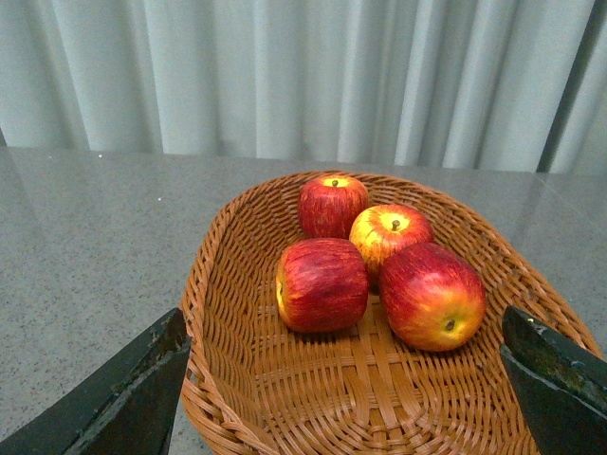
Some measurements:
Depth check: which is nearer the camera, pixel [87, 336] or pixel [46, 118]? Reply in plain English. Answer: Depth-wise, of pixel [87, 336] and pixel [46, 118], the nearer is pixel [87, 336].
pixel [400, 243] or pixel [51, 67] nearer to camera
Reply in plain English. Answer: In this photo, of pixel [400, 243] and pixel [51, 67], the one closer to the camera is pixel [400, 243].
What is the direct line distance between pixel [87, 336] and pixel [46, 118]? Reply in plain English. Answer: Measured in 3D, the distance from pixel [87, 336] to pixel [46, 118] is 53.9 cm.
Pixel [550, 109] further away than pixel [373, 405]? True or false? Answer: True
